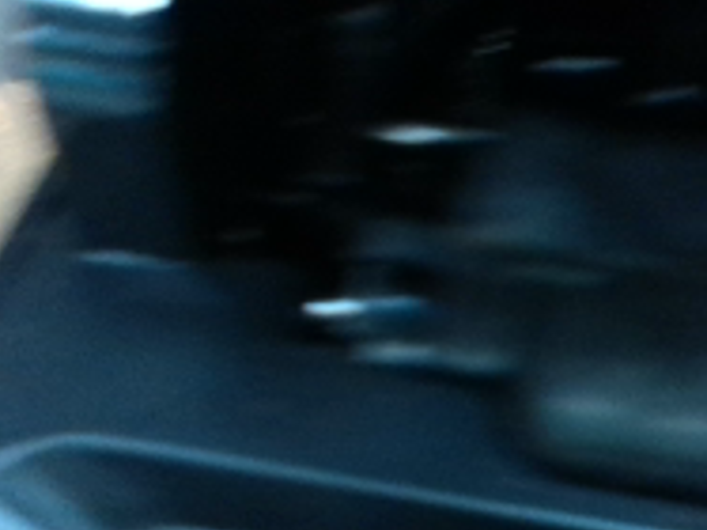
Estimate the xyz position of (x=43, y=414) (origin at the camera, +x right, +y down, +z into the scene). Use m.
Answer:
(-0.024, 0.012, 0.094)

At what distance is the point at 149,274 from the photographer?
0.333 feet

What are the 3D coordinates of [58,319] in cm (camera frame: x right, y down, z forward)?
(-2.4, 0.5, 9.9)

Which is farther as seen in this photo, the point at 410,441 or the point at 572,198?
the point at 410,441

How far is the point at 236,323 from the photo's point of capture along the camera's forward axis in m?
0.10

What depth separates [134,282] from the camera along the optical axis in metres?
0.10

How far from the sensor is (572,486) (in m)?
0.09

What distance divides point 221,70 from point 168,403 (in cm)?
2.7

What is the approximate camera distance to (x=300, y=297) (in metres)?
0.10

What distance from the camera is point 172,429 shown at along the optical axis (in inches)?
3.65

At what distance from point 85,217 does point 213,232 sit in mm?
11

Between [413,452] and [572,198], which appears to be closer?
[572,198]

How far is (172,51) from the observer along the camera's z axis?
0.09m

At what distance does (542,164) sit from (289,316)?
0.120 feet

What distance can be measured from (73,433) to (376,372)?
24mm

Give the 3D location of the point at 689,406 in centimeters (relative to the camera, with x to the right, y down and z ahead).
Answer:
(2.5, 1.1, 8.5)

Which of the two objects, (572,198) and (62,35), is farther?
(62,35)

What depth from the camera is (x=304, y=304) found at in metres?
0.10

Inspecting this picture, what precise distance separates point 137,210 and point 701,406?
0.05m

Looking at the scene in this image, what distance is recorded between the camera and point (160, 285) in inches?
3.97
